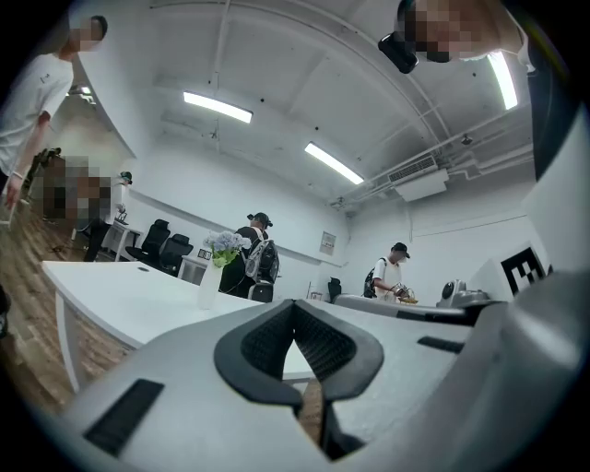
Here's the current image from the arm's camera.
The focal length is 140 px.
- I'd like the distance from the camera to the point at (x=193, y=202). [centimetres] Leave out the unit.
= 246.5
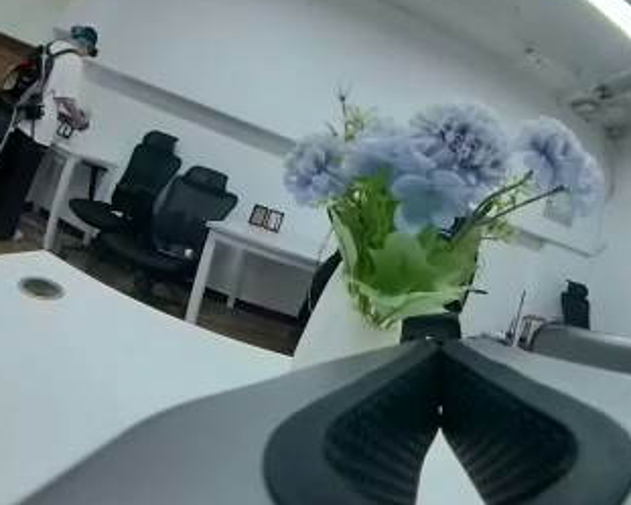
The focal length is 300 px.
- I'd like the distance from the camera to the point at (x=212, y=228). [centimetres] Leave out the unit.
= 174.1
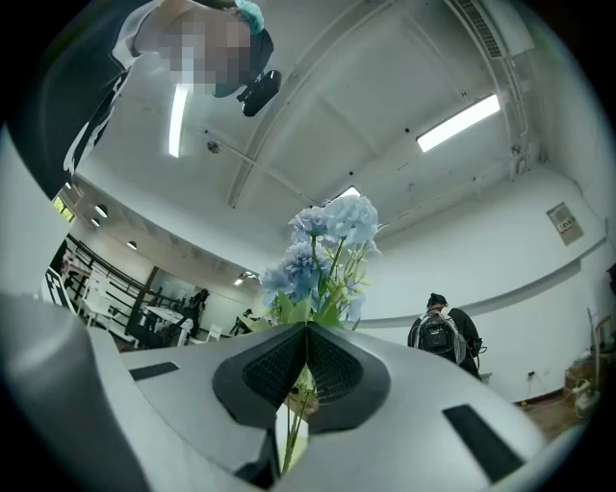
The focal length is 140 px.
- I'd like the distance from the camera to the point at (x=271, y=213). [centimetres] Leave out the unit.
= 330.1
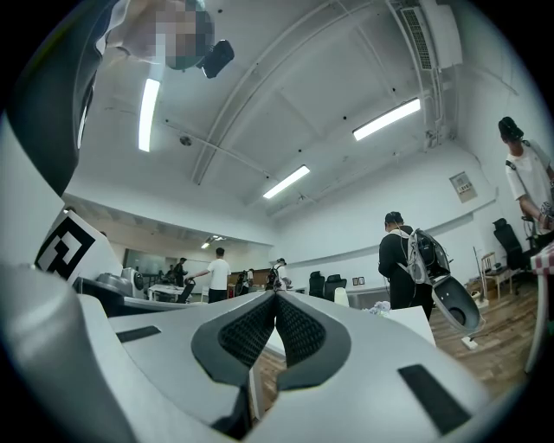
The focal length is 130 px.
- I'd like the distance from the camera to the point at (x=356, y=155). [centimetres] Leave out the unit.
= 238.7
